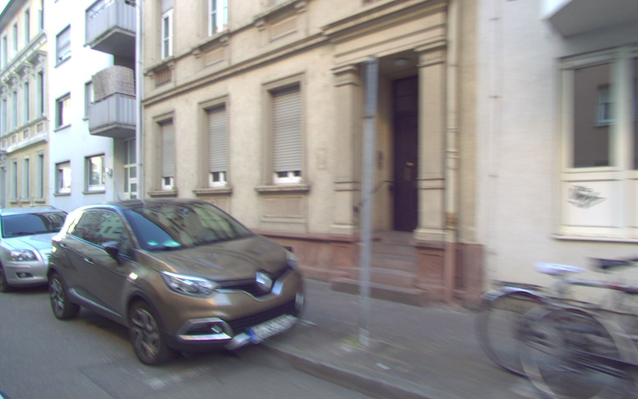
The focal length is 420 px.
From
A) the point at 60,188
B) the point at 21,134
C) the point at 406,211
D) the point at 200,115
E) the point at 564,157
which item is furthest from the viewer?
the point at 21,134

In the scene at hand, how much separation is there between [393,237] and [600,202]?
3.28 m

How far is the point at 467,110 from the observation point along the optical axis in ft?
18.4

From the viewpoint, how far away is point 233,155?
9.37 meters

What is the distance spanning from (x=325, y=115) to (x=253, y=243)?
3523 millimetres

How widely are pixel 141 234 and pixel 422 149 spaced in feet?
12.6

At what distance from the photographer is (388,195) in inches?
300

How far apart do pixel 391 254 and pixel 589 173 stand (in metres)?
3.09

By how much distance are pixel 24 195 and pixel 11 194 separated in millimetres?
2501

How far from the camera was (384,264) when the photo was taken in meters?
6.62

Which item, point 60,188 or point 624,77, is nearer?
point 624,77

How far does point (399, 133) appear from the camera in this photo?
301 inches

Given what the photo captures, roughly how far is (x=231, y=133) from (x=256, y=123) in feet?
3.03

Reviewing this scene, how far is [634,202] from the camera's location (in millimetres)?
4369

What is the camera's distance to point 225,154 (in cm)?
992

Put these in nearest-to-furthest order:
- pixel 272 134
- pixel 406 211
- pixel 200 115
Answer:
1. pixel 406 211
2. pixel 272 134
3. pixel 200 115

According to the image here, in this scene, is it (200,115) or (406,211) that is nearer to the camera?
(406,211)

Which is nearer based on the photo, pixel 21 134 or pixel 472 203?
pixel 472 203

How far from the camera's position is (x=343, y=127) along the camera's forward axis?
23.2 ft

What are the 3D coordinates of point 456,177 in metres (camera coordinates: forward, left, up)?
(5.65, -1.90, 0.30)

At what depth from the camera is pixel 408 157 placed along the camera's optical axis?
7503mm

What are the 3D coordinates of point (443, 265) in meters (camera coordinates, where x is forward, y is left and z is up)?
(5.69, -1.73, -0.89)

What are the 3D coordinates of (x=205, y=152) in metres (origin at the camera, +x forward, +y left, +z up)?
(10.39, 2.77, 1.12)
